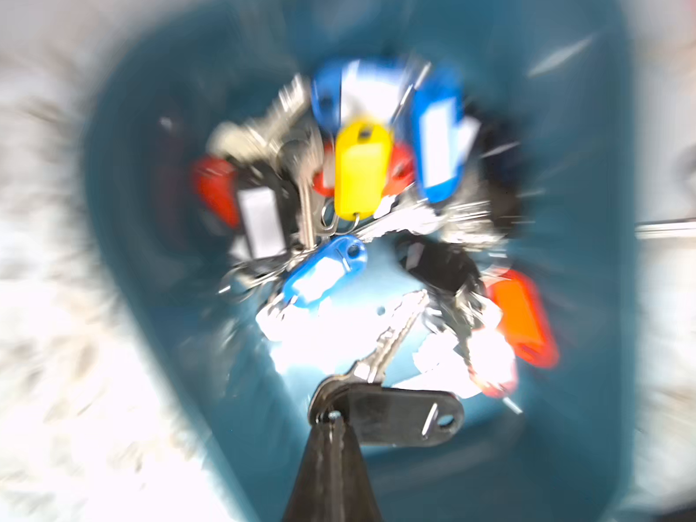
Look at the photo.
Operator: the point at column 277, row 278 vs the black tag at column 400, row 420, which is further away
Robot: The point at column 277, row 278
Operator: the camera and the point at column 381, row 482 more than 9 cm apart?
Robot: Yes
Operator: What's the z-distance of the point at column 212, row 432 from the camera?
Robot: 10.9 cm
Operator: How far does the point at column 359, row 57 lie from the point of view of this shot?
Robot: 13.0 cm
Operator: What's the straight distance from the black tag at column 400, row 420 over to the point at column 149, row 237?
Robot: 10.5 cm
Operator: Of the point at column 149, row 237 and the point at column 308, row 398, which has the smaller depth?
Robot: The point at column 149, row 237
Operator: Checking: how far is the point at column 43, row 295 from my camera right now?
Robot: 15.0 cm
